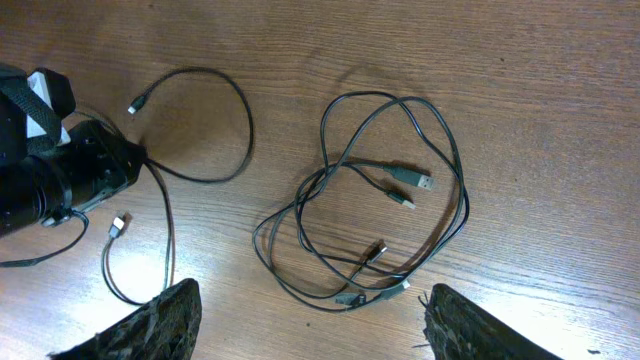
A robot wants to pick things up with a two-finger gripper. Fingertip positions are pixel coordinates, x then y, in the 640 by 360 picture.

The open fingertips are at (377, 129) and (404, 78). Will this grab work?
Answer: Yes

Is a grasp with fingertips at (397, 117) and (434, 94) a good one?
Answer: No

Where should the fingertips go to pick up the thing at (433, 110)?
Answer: [[394, 129], [413, 76]]

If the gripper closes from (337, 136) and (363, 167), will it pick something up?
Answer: Yes

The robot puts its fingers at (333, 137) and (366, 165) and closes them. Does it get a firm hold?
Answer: Yes

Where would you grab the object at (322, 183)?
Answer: [[296, 186], [366, 152]]

